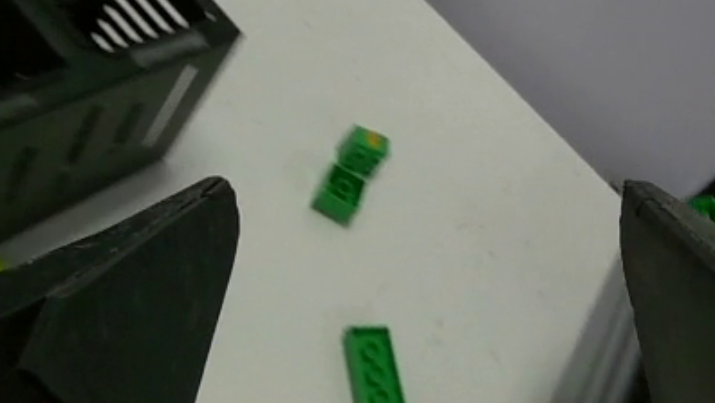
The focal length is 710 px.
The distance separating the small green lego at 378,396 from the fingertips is 34.9 centimeters.
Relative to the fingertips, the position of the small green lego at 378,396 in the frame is lower.
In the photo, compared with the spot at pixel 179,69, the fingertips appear lower.
